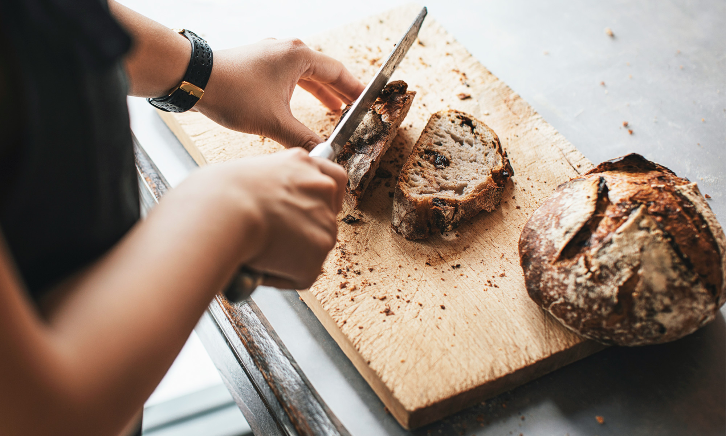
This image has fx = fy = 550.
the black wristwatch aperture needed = 2.0 centimeters.
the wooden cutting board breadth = 32.2 centimeters.
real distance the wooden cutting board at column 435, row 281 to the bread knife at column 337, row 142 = 13.4 centimeters.
